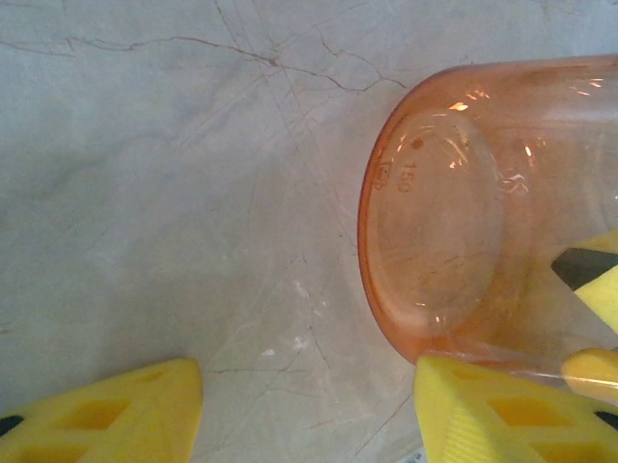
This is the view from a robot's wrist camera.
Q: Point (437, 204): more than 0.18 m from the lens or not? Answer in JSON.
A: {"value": false}
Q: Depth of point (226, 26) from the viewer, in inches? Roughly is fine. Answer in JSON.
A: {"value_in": 4}
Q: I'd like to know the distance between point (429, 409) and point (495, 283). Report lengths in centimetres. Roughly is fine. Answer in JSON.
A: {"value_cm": 11}
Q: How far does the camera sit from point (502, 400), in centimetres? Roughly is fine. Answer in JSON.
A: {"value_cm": 7}
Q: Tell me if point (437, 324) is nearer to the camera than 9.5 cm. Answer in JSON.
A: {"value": false}
